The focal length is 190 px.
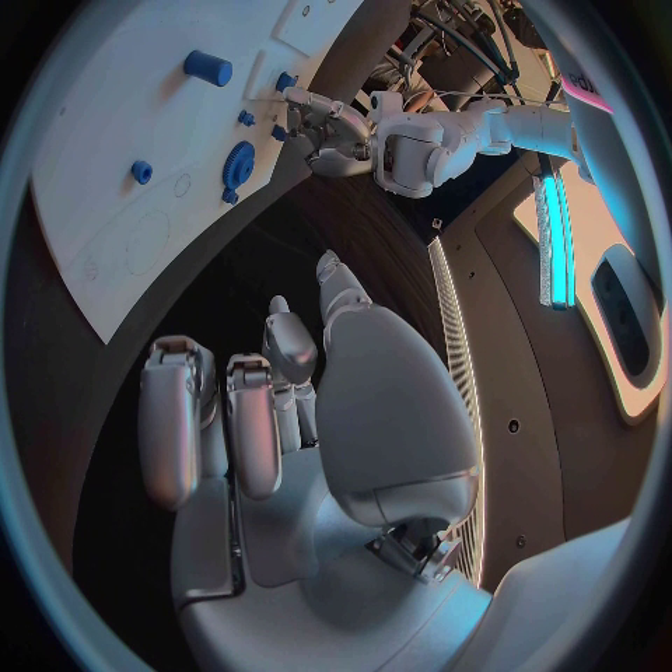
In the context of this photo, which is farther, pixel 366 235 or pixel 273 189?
pixel 366 235

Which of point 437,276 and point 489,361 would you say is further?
point 437,276

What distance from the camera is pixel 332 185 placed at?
4.754 feet

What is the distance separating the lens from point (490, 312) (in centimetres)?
127.1

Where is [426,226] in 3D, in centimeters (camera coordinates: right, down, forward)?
(138.2, -128.4, 235.5)

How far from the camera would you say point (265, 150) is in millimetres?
255

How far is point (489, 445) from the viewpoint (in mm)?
866

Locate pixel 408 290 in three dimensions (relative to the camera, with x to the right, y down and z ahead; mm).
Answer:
(662, -317, 1523)

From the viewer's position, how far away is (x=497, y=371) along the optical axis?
103.4 centimetres

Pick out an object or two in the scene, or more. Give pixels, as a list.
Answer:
- black bench (195,300)
- task board (100,168)

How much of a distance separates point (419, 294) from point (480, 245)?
1010 mm

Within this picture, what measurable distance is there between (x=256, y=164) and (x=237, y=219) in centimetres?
11.3

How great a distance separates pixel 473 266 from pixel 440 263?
55.1 centimetres

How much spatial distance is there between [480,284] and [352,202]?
1397 mm

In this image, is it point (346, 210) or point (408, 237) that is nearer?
point (346, 210)

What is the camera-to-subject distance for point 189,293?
295 mm

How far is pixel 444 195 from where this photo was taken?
2113mm

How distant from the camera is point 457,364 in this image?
4.457ft
